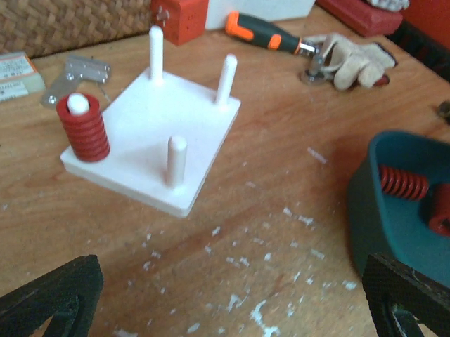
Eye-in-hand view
Query: In which direction and by how much should the end effector translate sideways to align with the screwdriver at (252, 29) in cm? Format: JSON Count left as positive.
Result: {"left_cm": -2.8}
Query: In which direction and by how much should the end effector translate sideways to align with the wicker basket at (38, 27) in cm? Format: JSON Count left as positive.
Result: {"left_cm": 20.8}
Query: In which direction and by how much should the end effector translate sideways to align with the beige glove at (361, 62) in cm? Format: JSON Count left as positive.
Result: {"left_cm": -18.3}
